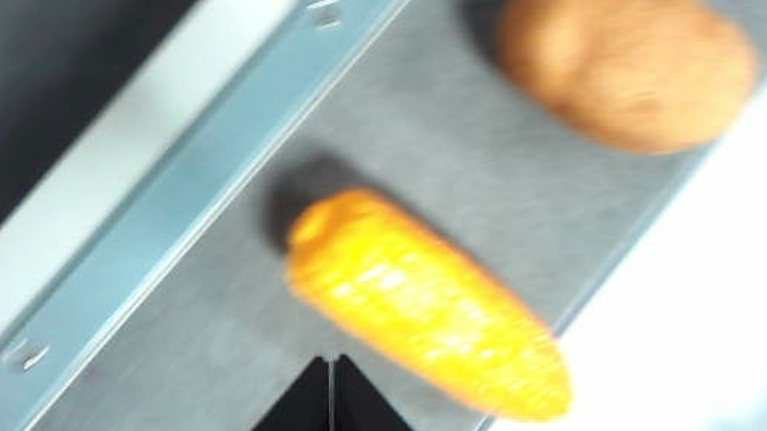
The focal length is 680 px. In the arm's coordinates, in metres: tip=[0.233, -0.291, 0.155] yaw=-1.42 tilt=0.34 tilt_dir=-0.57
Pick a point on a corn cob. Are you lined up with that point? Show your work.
Corn cob: at (426, 306)
Going straight down, the gripper lands at: (254, 252)
Gap right in the image ≈ 0.051 m
Gap up in the image ≈ -0.014 m
Image right, in the arm's axes = (cos(yaw), sin(yaw)) = (cos(-1.42), sin(-1.42)) = (0.150, -0.989)
Image up, in the arm's axes = (-sin(yaw), cos(yaw)) = (0.989, 0.150)
Move = gap right × image right + gap up × image up = 0.051 × (0.150, -0.989) + (-0.014) × (0.989, 0.150) = (-0.006, -0.053) m
Goal = tip + move = (0.233, -0.291) + (-0.006, -0.053) = (0.227, -0.344) m
Length of the move = √((-0.006)² + (-0.053)²) = 0.053 m
Lined up (within 0.02 m)? 0.053 ≥ 0.02, so no
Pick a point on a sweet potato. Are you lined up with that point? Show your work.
Sweet potato: at (627, 54)
Going straight down, the gripper lands at: (254, 252)
Gap right in the image ≈ 0.113 m
Gap up in the image ≈ 0.068 m
Image right, in the arm's axes = (cos(yaw), sin(yaw)) = (cos(-1.42), sin(-1.42)) = (0.150, -0.989)
Image up, in the arm's axes = (-sin(yaw), cos(yaw)) = (0.989, 0.150)
Move = gap right × image right + gap up × image up = 0.113 × (0.150, -0.989) + 0.068 × (0.989, 0.150) = (0.084, -0.102) m
Goal = tip + move = (0.233, -0.291) + (0.084, -0.102) = (0.317, -0.393) m
Length of the move = √(0.084² + (-0.102)²) = 0.132 m
Lined up (within 0.02 m)? 0.132 ≥ 0.02, so no
